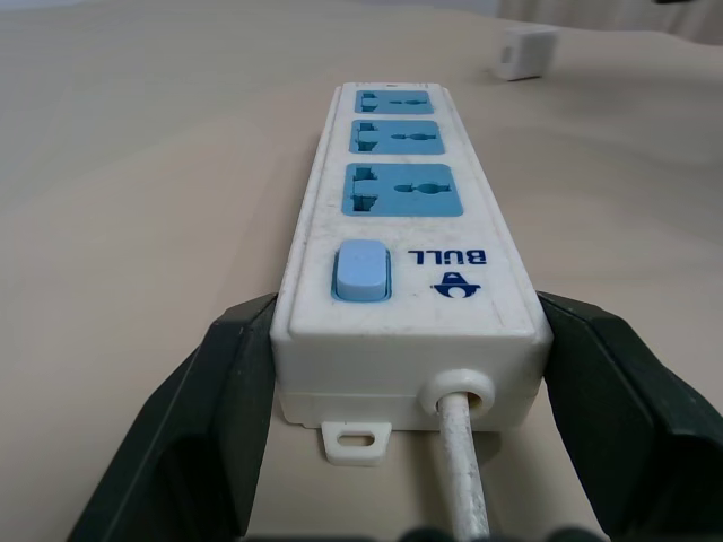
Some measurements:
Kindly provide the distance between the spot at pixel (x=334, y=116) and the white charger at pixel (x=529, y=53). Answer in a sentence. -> Going straight from the spot at pixel (x=334, y=116) to the white charger at pixel (x=529, y=53) covers 24.5 centimeters.
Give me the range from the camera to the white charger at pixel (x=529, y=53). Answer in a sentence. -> Judging by eye, the white charger at pixel (x=529, y=53) is 35.1 centimeters from the camera.
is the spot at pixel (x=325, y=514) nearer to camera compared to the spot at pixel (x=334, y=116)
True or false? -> True.
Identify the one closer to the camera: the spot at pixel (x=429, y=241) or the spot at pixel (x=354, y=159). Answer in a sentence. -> From the camera's viewpoint, the closer of the spot at pixel (x=429, y=241) and the spot at pixel (x=354, y=159) is the spot at pixel (x=429, y=241).
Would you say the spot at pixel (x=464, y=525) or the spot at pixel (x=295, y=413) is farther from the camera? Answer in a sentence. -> Of the spot at pixel (x=464, y=525) and the spot at pixel (x=295, y=413), the one farther from the camera is the spot at pixel (x=295, y=413).
